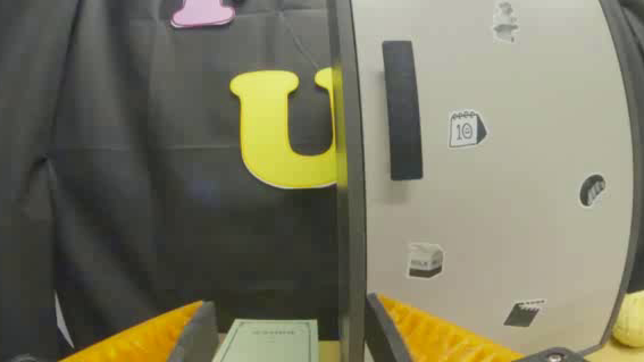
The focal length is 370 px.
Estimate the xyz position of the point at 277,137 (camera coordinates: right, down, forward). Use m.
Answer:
(-0.110, -0.121, 0.891)

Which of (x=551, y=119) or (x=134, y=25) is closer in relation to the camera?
(x=551, y=119)

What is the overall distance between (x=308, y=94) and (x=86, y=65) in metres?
0.668

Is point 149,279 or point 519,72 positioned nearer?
point 519,72

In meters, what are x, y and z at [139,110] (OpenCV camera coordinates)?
(-0.500, -0.205, 0.883)

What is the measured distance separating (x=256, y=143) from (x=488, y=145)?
634 millimetres

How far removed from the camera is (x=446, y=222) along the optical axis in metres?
0.369

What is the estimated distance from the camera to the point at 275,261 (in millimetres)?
901

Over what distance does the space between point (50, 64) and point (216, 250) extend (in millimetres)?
780

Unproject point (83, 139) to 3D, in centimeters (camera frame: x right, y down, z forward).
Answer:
(-66.4, -10.8, 85.1)

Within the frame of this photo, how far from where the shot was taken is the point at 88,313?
0.875 m

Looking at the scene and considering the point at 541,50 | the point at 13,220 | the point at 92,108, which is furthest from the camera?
the point at 92,108

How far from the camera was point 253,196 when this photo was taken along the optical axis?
898mm

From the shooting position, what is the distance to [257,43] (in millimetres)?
911

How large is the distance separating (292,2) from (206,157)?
21.95 inches

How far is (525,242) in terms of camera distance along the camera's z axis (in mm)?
364

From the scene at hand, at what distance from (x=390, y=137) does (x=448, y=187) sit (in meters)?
0.096

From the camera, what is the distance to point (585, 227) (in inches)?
13.99

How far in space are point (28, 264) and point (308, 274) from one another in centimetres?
74.6

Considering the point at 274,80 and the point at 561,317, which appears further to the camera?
the point at 274,80

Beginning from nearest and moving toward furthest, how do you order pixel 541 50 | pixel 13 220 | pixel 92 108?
pixel 541 50
pixel 13 220
pixel 92 108

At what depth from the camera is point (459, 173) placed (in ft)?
1.199

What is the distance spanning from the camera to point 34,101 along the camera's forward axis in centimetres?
74.5
